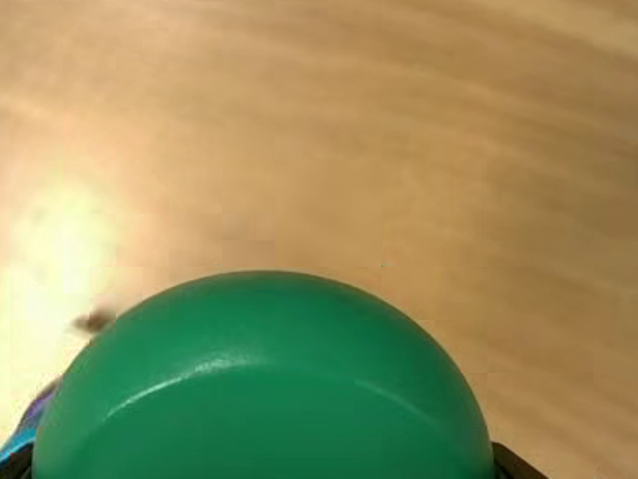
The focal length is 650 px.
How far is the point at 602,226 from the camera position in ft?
0.934

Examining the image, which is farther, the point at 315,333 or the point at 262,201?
the point at 262,201

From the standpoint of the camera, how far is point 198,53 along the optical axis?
0.278m

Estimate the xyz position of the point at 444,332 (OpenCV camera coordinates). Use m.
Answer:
(0.055, 0.041, 0.287)

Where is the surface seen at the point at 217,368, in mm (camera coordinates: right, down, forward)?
(-11, 14, 68)

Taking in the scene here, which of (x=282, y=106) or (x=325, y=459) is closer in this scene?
(x=325, y=459)

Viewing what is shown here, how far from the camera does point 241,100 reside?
0.918 feet

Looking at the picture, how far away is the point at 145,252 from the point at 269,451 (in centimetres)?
22.7

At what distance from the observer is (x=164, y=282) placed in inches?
11.23

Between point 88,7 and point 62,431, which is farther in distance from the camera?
point 88,7

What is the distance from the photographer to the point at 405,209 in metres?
0.284

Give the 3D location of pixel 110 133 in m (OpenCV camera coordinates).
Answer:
(-0.093, -0.047, 0.280)

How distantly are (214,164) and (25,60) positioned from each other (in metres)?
0.098

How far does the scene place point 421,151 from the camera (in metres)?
0.282

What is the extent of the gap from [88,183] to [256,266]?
84 millimetres

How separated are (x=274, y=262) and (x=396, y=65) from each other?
10.0 centimetres

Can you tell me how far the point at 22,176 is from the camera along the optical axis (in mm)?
282

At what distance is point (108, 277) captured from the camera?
285 mm

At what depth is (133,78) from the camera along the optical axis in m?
0.279

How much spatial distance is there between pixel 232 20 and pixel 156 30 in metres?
0.034

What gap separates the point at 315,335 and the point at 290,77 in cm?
22.4
